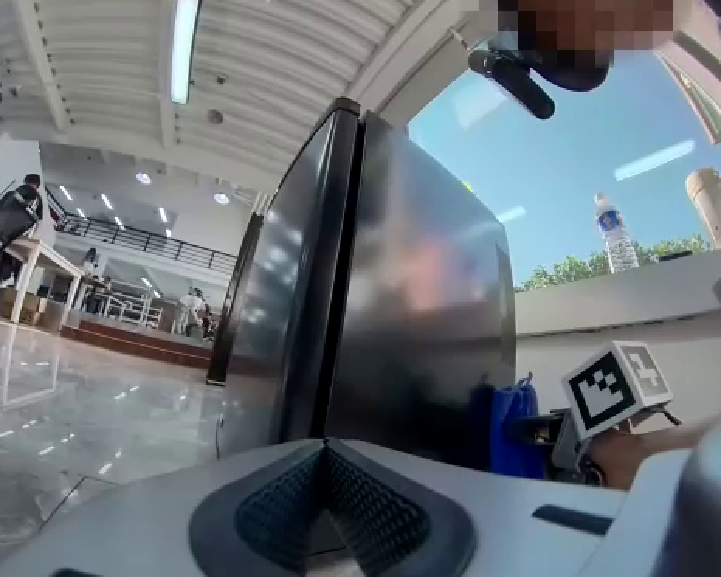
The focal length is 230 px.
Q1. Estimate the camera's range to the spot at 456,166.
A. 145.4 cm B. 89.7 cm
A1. A

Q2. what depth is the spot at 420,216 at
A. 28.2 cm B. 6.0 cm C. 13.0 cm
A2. A

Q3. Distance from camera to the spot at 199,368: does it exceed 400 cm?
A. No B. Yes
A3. A

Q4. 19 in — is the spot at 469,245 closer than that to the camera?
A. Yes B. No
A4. A

